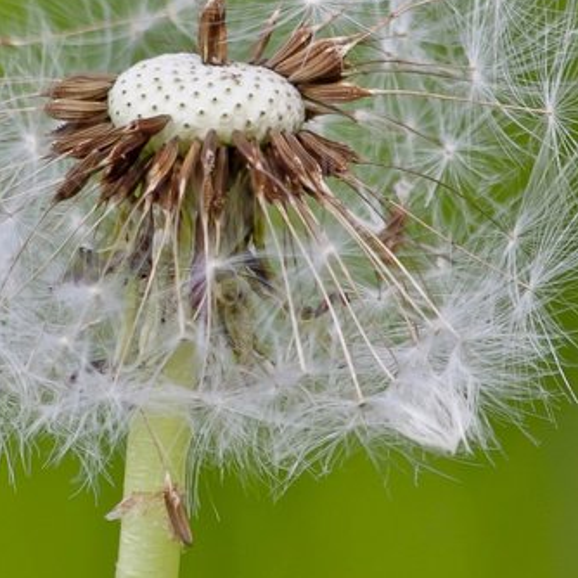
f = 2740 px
- the white domed receptacle distance from lens: 146 mm
- the white domed receptacle longest dimension: 10 mm
